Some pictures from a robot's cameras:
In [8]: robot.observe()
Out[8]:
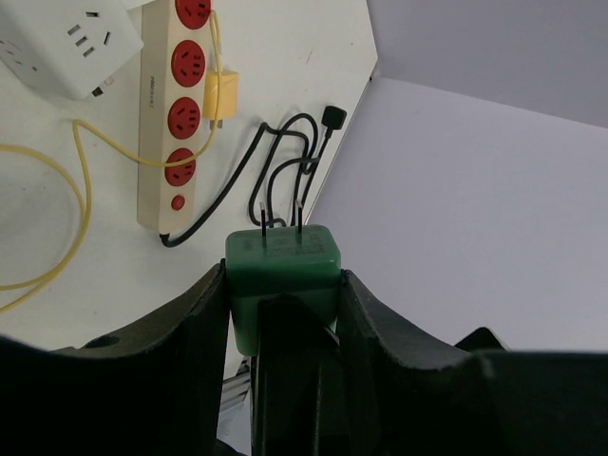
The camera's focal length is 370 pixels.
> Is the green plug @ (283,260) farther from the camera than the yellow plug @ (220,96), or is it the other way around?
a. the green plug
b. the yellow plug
b. the yellow plug
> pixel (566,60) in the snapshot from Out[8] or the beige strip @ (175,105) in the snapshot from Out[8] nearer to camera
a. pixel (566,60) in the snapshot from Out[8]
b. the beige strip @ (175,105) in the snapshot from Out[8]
b. the beige strip @ (175,105) in the snapshot from Out[8]
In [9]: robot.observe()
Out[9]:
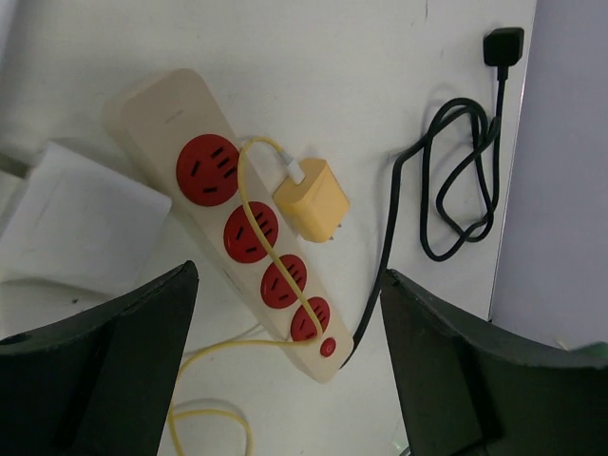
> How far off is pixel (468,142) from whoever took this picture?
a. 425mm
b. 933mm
a. 425mm
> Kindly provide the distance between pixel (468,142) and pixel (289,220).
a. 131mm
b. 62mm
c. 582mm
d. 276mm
d. 276mm
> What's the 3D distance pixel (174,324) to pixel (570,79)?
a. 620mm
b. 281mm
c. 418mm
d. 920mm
a. 620mm
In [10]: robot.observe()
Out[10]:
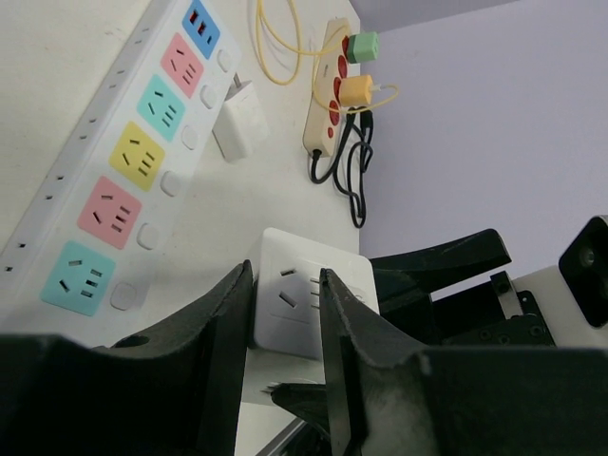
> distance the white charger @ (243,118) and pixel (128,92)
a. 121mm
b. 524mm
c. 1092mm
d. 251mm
a. 121mm
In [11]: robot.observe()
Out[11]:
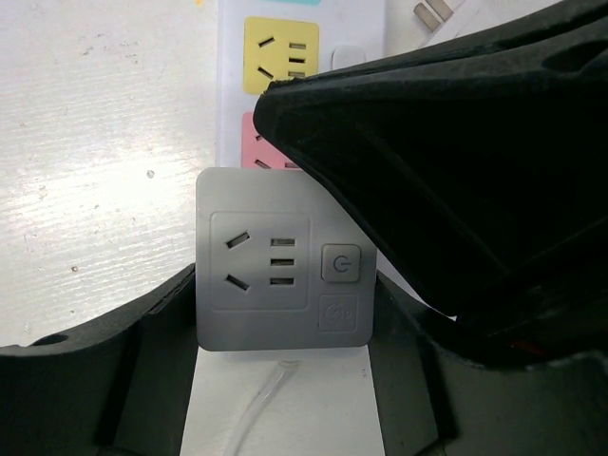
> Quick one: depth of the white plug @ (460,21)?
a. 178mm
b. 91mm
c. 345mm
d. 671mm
a. 178mm
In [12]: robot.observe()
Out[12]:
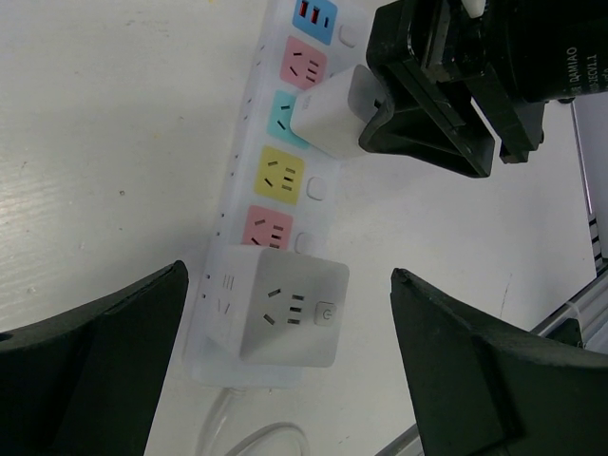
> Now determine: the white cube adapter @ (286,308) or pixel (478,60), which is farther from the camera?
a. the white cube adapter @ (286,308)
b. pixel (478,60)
a. the white cube adapter @ (286,308)
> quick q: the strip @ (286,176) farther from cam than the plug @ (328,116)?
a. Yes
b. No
a. Yes
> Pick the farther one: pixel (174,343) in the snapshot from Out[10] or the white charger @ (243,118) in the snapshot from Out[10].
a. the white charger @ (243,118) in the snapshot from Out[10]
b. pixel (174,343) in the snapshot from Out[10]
a. the white charger @ (243,118) in the snapshot from Out[10]
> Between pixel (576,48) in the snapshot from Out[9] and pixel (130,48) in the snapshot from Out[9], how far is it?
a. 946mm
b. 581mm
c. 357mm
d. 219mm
b. 581mm
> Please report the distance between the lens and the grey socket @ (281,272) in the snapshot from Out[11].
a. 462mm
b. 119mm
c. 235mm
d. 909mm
b. 119mm
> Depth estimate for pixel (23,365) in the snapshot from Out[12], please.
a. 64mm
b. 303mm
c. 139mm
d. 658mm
a. 64mm
